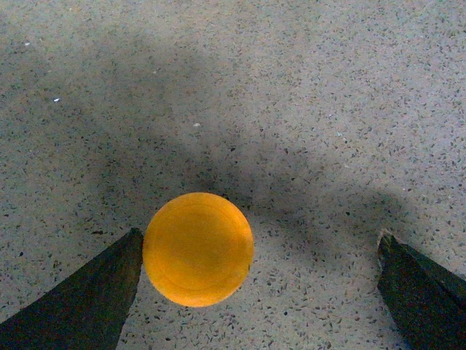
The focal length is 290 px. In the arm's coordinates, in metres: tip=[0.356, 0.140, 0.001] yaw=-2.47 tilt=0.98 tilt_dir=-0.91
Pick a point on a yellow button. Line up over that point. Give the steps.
Yellow button: at (198, 249)
Spot straight below the gripper: (258, 240)
Error right in the image ≈ -0.021 m
Error up in the image ≈ -0.004 m
Image right, in the arm's axes = (cos(yaw), sin(yaw)) = (cos(-2.47), sin(-2.47)) = (-0.783, -0.622)
Image up, in the arm's axes = (-sin(yaw), cos(yaw)) = (0.622, -0.783)
Move = error right · image right + error up · image up = -0.021 · (-0.783, -0.622) + (-0.004) · (0.622, -0.783) = (0.014, 0.016) m
Target = tip + move = (0.356, 0.140) + (0.014, 0.016) = (0.370, 0.156) m
Distance to move = √(0.014² + 0.016²) = 0.021 m
Already lined up (within 0.02 m)? 0.021 ≥ 0.02, so no
